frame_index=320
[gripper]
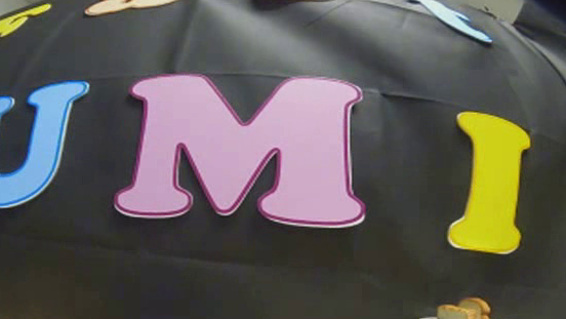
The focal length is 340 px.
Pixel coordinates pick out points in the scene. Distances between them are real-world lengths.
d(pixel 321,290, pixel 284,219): 0.137 m.
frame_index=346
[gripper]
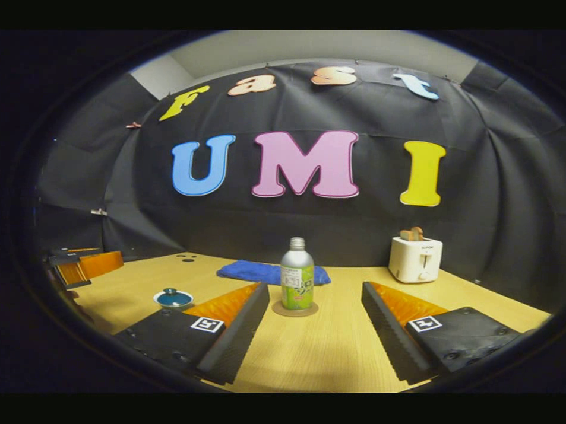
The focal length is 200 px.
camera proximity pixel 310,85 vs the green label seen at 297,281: The green label seen at 297,281.
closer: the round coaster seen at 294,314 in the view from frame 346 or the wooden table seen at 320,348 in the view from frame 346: The wooden table.
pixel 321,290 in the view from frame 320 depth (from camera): 0.455 m.
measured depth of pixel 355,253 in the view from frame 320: 0.469 m.
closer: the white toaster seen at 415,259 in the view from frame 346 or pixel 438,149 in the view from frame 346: The white toaster seen at 415,259 in the view from frame 346.
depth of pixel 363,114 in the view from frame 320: 0.522 m.
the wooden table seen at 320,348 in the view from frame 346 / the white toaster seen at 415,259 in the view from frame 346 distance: 0.379 m.
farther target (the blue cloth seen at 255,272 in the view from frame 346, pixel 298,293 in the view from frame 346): The blue cloth seen at 255,272 in the view from frame 346.
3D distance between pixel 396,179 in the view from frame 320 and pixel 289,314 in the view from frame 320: 0.292 m.
